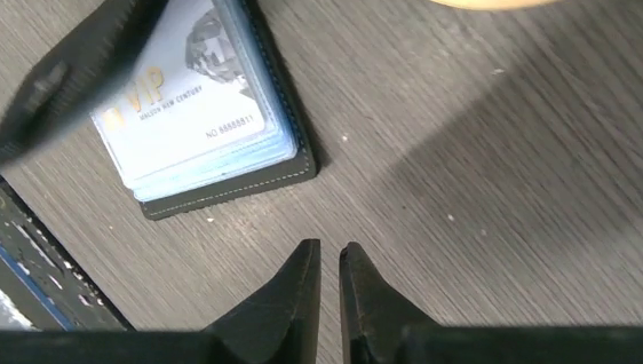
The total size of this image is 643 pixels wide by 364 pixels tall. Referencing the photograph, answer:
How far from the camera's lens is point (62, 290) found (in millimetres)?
335

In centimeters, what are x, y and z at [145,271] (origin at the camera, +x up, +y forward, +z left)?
(-4.9, 27.3, 9.6)

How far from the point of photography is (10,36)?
0.24 m

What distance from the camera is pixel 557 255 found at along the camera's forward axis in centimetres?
15.1

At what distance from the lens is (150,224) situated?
0.25 m

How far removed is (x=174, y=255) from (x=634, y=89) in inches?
8.31

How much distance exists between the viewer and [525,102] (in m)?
0.14

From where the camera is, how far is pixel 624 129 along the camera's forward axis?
0.416ft

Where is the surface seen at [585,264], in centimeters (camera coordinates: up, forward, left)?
(-2.5, 14.8, -8.1)

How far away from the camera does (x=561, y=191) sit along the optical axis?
14.2 centimetres

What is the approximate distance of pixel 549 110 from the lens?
5.29 inches

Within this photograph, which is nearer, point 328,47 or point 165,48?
point 328,47

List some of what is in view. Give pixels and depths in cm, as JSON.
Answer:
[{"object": "white card", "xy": [184, 100], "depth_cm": 18.5}]

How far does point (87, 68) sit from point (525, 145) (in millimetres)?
133

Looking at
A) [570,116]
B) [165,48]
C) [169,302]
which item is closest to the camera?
[570,116]

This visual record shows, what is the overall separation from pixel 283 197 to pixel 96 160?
0.11 m

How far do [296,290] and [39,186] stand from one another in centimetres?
24.6

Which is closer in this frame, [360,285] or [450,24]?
[360,285]
